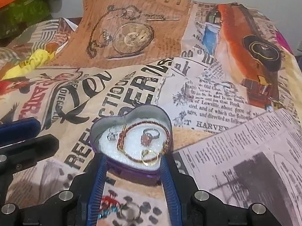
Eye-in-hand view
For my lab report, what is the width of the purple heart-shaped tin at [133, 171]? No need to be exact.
9cm.
